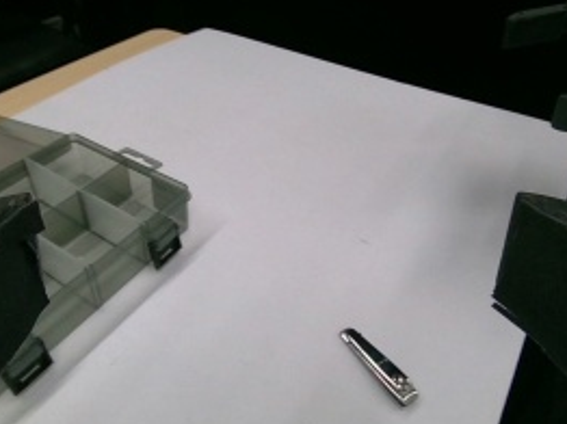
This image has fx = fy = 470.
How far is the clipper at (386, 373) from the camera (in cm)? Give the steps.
Actual size ≈ 5.5 cm
Edges: (343, 329), (411, 398)
Size in the image = √((411 − 343)² + (398 − 329)²) = 97 px
Distance = focal length × actual size ÷ size in the image = 470 × 5.5 ÷ 97 = 26.6 cm
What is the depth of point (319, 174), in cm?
43.0
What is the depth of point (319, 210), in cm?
39.2
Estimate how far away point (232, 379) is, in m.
0.276
